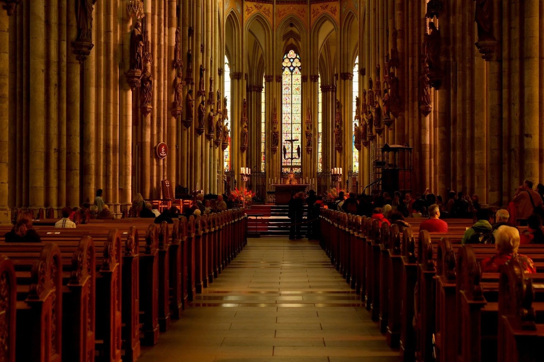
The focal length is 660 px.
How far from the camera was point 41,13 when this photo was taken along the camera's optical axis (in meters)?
14.5

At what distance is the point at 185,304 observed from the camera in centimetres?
916

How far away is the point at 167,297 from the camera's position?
25.8 feet

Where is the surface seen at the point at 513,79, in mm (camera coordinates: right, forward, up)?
(5070, 13914, 2133)

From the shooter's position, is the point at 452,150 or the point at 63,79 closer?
the point at 63,79

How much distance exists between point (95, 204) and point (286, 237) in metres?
10.3

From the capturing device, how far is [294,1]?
4659 cm

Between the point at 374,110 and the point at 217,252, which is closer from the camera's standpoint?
the point at 217,252

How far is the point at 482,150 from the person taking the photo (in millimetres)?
16203

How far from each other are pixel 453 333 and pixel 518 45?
10644 millimetres

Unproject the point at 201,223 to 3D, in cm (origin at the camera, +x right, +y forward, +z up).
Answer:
(-116, 1080, -69)

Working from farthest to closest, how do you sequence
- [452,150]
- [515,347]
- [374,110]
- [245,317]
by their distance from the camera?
[374,110] → [452,150] → [245,317] → [515,347]

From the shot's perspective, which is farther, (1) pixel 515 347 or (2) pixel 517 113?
(2) pixel 517 113

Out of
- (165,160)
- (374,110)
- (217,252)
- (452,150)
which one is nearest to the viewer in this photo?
(217,252)

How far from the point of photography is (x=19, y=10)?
48.1 ft

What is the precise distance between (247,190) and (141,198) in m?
26.7

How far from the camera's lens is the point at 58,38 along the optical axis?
1491cm

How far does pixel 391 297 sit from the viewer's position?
22.7ft

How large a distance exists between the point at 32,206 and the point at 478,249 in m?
10.8

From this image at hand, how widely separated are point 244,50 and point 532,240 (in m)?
40.1

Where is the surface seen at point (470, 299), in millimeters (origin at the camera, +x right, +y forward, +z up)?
(1198, 3996, -715)

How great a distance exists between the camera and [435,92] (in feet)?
75.6

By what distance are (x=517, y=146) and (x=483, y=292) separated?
10.4 meters
